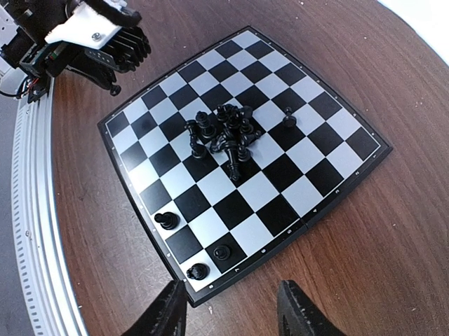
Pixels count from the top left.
Looking at this frame, how far are the fingertips from the black pawn located at [198, 271] (cm)? 14.0
The black-and-white checkered board located at [303, 168] is on the left or the right of the end effector? right
How much approach distance remains between the fingertips and the black-and-white checkered board located at [303, 168] (cm)? 15.8
